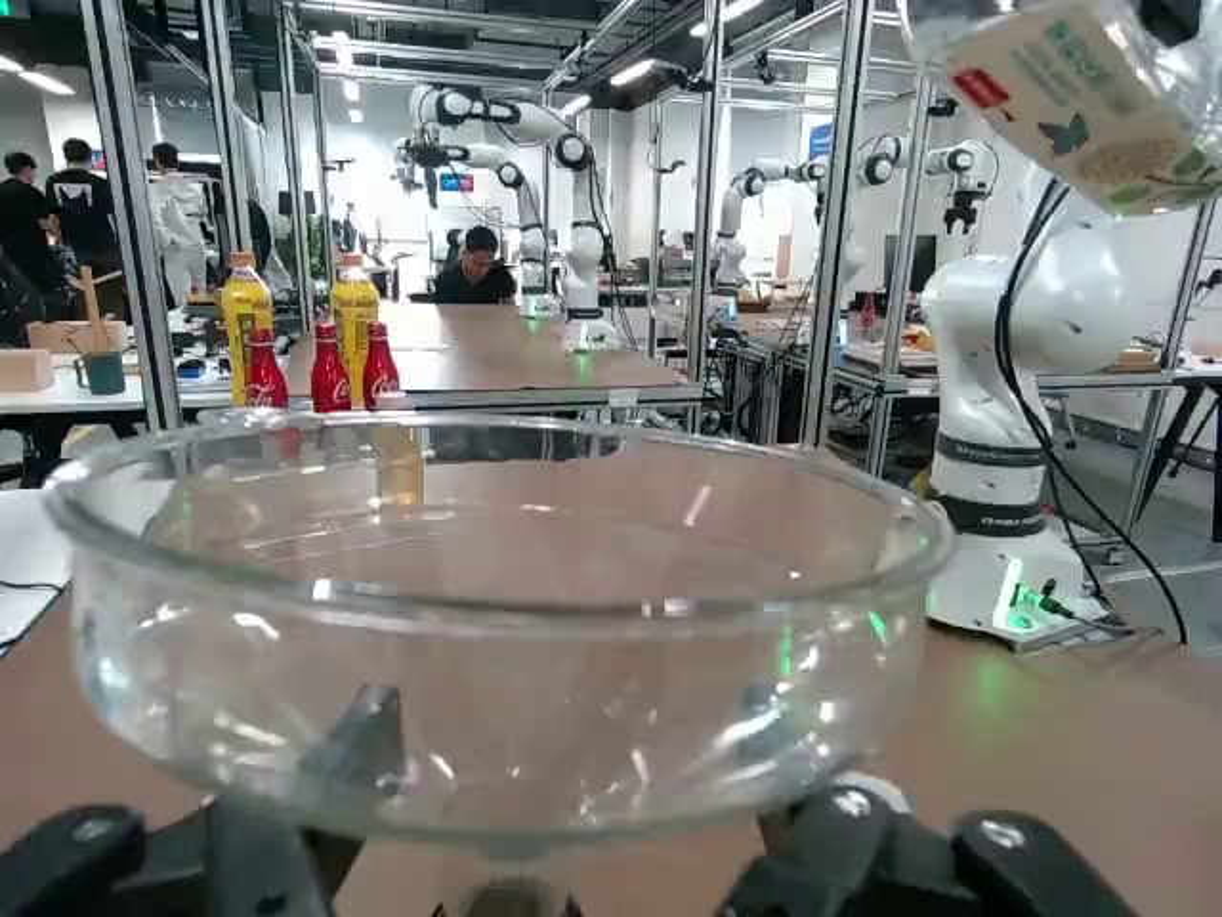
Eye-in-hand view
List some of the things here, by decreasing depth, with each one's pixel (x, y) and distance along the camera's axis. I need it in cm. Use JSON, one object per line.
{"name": "cardboard box", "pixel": [60, 337], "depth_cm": 201.9}
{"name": "dark green mug", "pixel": [102, 373], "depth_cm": 180.9}
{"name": "cardboard box", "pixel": [20, 369], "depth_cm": 178.2}
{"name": "red bottle", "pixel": [380, 375], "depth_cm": 105.2}
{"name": "yellow bottle", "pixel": [354, 300], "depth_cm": 104.8}
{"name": "red bottle", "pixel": [331, 388], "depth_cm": 102.4}
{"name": "red bottle", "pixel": [266, 383], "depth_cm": 100.8}
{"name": "yellow bottle", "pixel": [247, 304], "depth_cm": 98.7}

